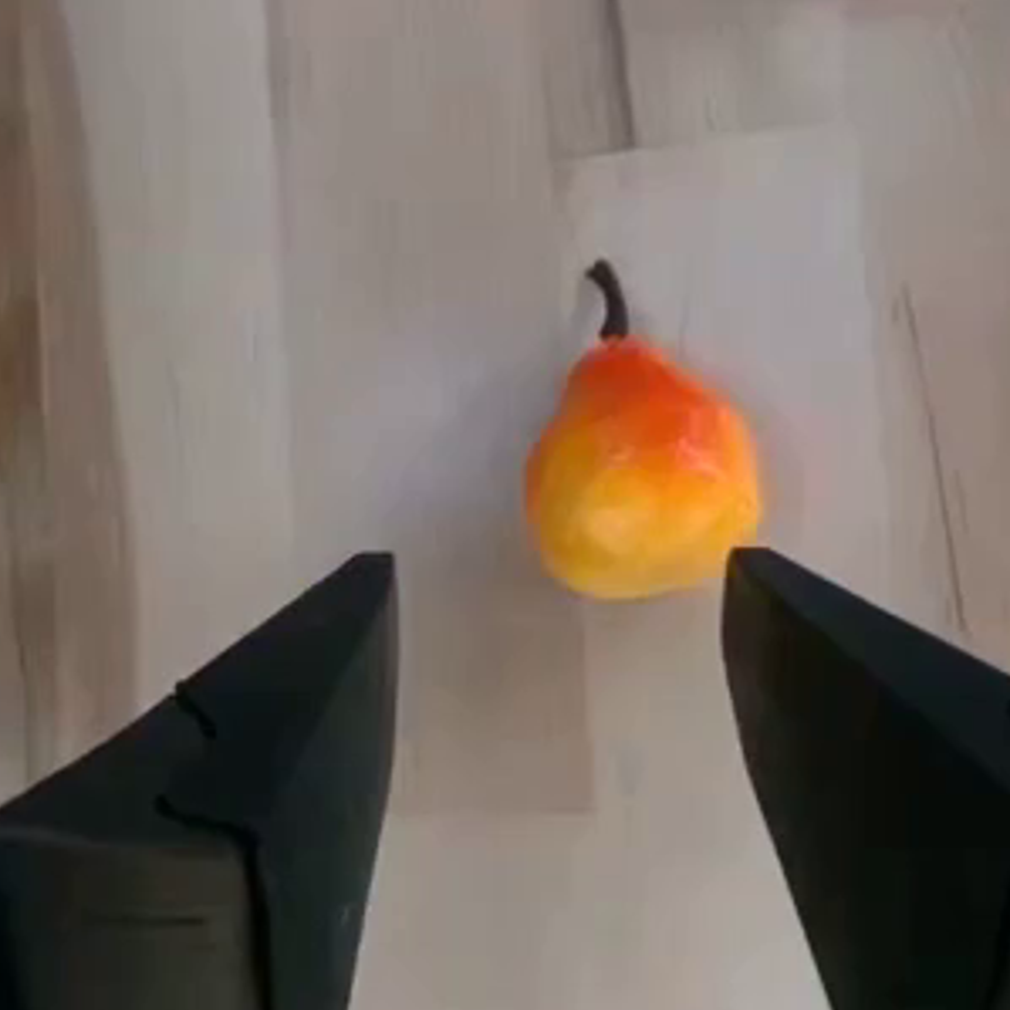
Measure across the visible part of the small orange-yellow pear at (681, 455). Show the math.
Physical span: about 2.8 cm
Edge pixels: (552, 415), (761, 481)
Span in pixels = sqrt((761 - 552)^2 + (481 - 415)^2) = 219 px
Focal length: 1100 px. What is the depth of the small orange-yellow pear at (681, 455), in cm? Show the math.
Distance from the camera = focal length * physical span / span in pixels = 1100 * 2.8 / 219 = 14.1 cm
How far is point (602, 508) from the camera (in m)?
0.137
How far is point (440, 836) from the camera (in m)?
0.167
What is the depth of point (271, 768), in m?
0.064
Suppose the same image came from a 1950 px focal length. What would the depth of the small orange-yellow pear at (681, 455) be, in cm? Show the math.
Distance from the camera = focal length * physical span / span in pixels = 1950 * 2.8 / 219 = 24.9 cm
